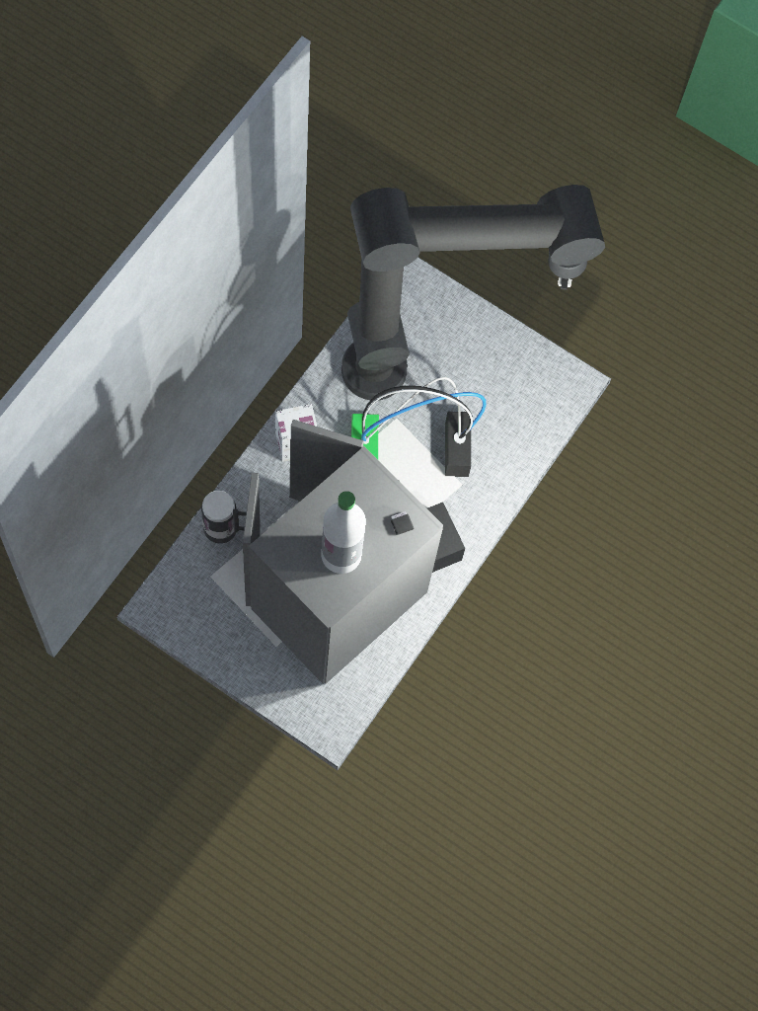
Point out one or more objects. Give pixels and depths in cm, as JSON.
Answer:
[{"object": "bottle", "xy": [342, 534], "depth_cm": 349.4}, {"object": "plug", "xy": [402, 523], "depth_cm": 371.0}]

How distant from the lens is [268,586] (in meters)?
3.79

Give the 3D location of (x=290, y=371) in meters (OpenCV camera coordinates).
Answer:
(-0.233, -0.352, 5.170)

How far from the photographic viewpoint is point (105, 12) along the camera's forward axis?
5.52 meters

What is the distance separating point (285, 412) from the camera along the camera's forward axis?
409.4 centimetres

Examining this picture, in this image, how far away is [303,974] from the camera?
15.225 ft

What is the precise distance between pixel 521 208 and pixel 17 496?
1.15 meters

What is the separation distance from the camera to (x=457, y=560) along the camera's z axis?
4.11 meters

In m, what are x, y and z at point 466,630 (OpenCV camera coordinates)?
(0.220, 0.315, 4.951)

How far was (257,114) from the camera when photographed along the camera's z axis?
3.87m

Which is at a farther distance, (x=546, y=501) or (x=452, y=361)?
(x=546, y=501)

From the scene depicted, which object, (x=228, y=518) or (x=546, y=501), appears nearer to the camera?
(x=228, y=518)

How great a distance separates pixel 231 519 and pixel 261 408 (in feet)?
3.80

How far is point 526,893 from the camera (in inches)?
186.30

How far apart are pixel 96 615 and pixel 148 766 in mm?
409

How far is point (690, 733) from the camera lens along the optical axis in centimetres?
488.8

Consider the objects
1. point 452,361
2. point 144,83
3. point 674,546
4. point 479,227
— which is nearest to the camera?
point 479,227

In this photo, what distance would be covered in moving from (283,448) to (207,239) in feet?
1.51
